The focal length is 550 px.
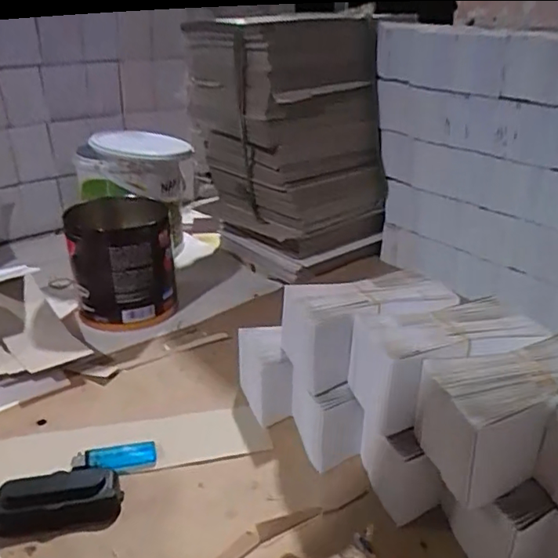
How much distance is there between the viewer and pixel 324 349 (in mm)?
516

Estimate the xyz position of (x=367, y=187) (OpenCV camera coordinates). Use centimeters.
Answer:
(15.2, -15.6, 94.5)

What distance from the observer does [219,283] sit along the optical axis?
3.059ft

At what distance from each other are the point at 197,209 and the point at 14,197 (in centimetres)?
35.4

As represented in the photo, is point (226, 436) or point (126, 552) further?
point (226, 436)

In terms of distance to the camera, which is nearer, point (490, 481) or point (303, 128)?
point (490, 481)

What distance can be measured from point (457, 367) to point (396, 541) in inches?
6.43

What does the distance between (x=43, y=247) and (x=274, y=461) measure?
0.740 metres

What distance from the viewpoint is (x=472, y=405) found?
41.2 cm

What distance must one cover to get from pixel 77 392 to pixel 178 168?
518mm

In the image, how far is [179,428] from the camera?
1.967 feet

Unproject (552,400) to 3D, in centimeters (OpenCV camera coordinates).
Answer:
(20.6, 9.1, 41.6)

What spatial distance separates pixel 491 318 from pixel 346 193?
45.3 cm

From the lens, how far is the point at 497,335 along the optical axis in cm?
50.0

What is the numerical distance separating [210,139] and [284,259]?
0.886 feet

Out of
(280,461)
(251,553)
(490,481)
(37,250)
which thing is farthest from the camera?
(37,250)

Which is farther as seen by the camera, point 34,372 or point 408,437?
point 34,372

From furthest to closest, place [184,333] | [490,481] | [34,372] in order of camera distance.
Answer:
1. [184,333]
2. [34,372]
3. [490,481]

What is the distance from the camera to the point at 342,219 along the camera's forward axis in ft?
3.132

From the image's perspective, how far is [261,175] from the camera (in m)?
0.900

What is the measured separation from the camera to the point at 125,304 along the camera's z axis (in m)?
0.776

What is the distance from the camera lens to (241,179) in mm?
938

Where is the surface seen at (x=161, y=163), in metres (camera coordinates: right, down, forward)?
(-0.202, -0.200, 0.952)
